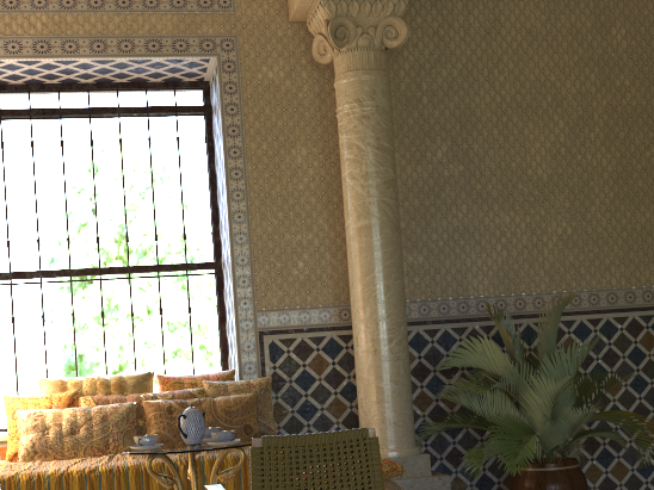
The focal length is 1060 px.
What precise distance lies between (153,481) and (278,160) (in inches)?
153

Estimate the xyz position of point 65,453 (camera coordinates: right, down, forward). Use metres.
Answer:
(-2.56, 2.04, 10.18)

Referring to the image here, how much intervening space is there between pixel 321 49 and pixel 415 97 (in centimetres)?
127

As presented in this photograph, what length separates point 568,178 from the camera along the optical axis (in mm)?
12396

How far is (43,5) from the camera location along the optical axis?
11464mm

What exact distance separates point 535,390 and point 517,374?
259mm

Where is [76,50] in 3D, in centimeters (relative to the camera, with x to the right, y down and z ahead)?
(-266, -206, 1147)

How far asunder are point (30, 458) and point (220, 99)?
433cm

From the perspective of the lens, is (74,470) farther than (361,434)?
Yes

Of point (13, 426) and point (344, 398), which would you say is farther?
point (344, 398)

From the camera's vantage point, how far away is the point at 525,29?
41.1ft

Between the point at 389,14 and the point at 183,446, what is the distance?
532 centimetres

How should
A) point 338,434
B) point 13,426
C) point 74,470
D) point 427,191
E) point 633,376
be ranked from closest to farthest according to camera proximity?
1. point 338,434
2. point 74,470
3. point 13,426
4. point 633,376
5. point 427,191

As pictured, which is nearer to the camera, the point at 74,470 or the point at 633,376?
the point at 74,470

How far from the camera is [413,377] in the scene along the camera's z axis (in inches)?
462

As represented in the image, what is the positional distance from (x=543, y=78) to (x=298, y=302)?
3922 mm

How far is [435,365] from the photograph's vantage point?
11.8 meters

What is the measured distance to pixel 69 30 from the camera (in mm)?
11493

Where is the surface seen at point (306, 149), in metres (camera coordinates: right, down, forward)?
(-0.23, -1.05, 11.83)

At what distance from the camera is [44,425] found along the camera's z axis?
401 inches

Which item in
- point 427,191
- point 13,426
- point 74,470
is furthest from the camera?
point 427,191

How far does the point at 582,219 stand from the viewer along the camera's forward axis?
12.4 m

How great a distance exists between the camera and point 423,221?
472 inches
